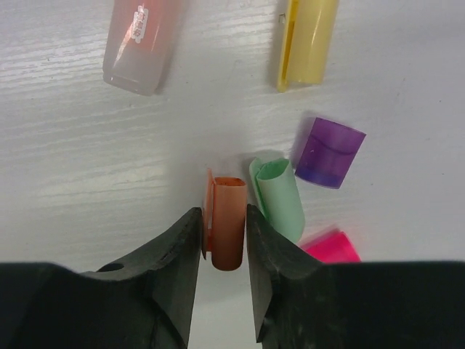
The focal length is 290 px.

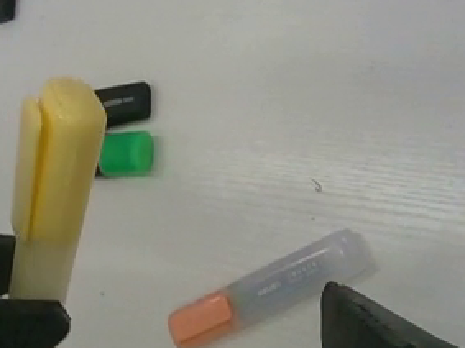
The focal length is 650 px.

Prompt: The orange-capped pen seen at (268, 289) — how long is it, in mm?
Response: 116 mm

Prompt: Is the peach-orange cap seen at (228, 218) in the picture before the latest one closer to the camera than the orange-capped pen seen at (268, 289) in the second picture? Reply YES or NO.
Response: YES

